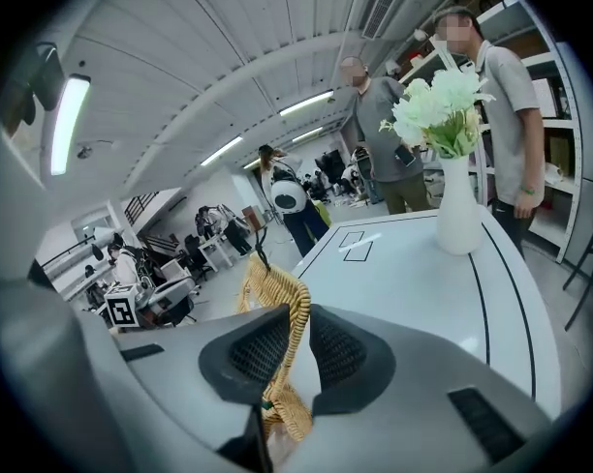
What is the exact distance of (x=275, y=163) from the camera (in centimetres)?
136.7

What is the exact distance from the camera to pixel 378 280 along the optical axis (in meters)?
0.30

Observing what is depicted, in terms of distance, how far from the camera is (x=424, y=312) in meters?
0.18

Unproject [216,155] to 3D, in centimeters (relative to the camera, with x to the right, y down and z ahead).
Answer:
(-194.1, -195.9, 301.2)

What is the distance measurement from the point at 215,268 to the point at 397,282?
3.94 metres

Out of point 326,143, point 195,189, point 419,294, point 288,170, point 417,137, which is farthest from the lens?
point 326,143

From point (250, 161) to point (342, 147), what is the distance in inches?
151.34

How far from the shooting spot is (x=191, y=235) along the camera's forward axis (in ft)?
11.39

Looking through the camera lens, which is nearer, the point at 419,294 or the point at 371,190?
the point at 419,294

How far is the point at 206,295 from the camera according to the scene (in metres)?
2.50

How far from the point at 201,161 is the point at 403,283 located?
5.05 m

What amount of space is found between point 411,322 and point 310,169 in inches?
240.57

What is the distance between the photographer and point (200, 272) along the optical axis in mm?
3493

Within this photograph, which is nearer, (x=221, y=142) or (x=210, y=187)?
(x=221, y=142)

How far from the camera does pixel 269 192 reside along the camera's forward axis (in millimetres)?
1466

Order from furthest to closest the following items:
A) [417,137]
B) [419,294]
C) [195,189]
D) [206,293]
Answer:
[195,189]
[206,293]
[419,294]
[417,137]

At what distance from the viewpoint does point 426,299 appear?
198mm

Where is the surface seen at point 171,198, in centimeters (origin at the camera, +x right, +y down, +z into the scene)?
(-455.2, -134.8, 427.7)

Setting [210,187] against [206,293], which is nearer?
[206,293]

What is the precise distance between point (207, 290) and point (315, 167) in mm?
5521

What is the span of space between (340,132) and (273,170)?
6.04 m

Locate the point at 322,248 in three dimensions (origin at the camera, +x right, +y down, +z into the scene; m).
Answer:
(0.096, 0.044, 0.541)

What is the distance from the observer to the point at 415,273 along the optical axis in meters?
0.26
